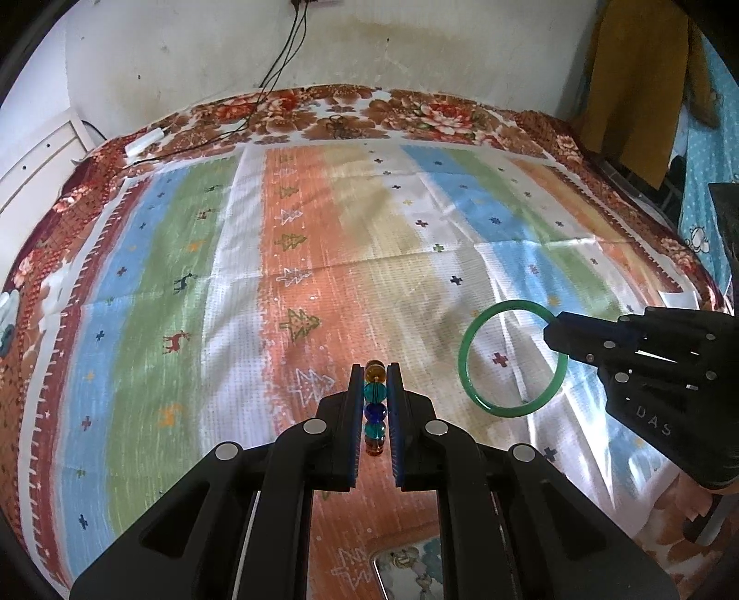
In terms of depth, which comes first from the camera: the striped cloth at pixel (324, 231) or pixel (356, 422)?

Pixel (356, 422)

